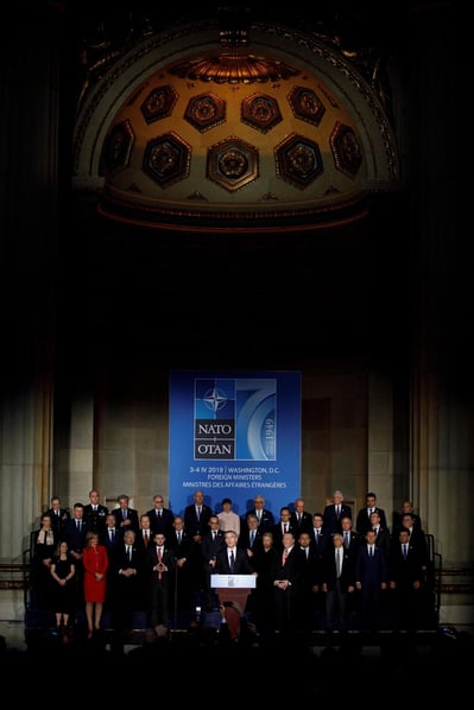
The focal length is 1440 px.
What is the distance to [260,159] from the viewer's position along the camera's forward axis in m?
26.6

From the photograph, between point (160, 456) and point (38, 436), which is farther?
point (160, 456)

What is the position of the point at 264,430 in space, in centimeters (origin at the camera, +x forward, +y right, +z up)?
(2450, 47, -129)

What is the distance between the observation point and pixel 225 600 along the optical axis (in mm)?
19527

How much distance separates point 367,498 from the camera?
21385 millimetres

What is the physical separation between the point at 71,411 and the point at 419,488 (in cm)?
590

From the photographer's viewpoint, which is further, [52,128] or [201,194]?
[201,194]

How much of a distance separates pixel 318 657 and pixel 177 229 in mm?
15906

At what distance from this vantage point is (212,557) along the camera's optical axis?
20619 millimetres

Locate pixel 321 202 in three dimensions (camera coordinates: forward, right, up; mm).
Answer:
(25930, 1524, 2758)

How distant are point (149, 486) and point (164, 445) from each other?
79 cm

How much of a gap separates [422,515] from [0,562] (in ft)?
20.6

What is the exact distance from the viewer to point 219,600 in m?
19.9

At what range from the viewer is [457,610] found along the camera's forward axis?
21032 mm

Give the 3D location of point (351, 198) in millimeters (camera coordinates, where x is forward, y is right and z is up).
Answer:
(25290, 2009, 2752)

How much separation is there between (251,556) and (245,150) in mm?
8976

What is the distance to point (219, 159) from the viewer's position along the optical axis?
2663cm

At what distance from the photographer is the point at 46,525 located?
20.2 meters

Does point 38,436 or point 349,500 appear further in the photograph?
point 349,500

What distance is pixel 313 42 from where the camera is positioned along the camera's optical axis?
2306 cm

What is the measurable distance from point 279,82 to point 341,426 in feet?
20.5
